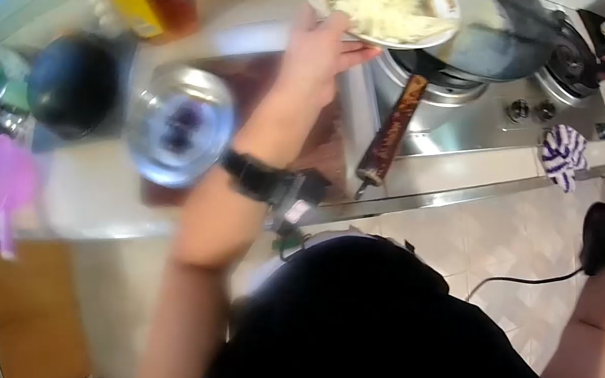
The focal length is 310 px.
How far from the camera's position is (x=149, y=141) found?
0.530 meters

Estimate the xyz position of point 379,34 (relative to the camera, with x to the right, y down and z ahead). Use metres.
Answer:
(0.083, -0.171, 0.304)

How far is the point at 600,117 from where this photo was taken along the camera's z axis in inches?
21.60

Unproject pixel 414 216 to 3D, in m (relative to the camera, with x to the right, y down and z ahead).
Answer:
(0.510, 0.129, 1.354)

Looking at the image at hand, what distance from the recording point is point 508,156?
538 mm

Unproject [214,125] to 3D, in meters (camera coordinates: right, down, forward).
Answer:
(-0.162, -0.112, 0.537)

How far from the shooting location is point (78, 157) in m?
0.493

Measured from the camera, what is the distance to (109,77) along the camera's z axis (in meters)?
0.575

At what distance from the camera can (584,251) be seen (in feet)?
0.741

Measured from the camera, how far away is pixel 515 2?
434 millimetres

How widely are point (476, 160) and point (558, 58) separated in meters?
0.420

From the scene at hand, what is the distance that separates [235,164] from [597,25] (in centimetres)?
147.7

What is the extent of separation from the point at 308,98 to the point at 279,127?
37 millimetres

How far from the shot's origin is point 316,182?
519 millimetres

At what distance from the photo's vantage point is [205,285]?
26.1 centimetres
